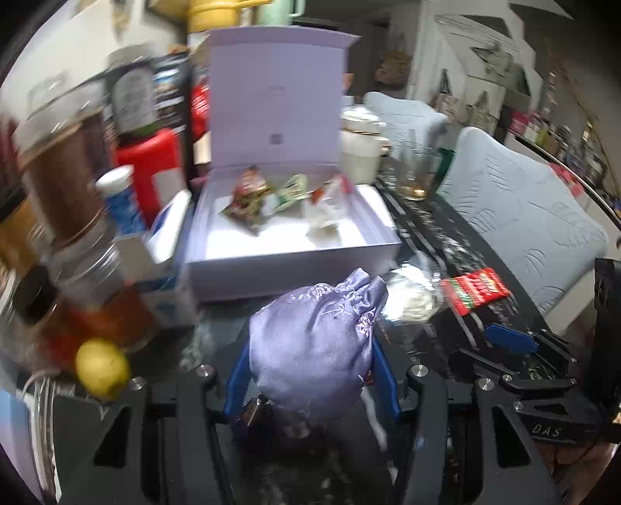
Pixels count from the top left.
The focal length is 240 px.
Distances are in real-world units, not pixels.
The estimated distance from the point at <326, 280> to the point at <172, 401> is 8 inches.
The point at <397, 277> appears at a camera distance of 11 inches.
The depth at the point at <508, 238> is 15 inches.
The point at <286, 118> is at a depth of 13 inches.
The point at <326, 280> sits 10 inches from the camera.
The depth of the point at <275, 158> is 14 inches.
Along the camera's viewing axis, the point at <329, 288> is 4 inches out.
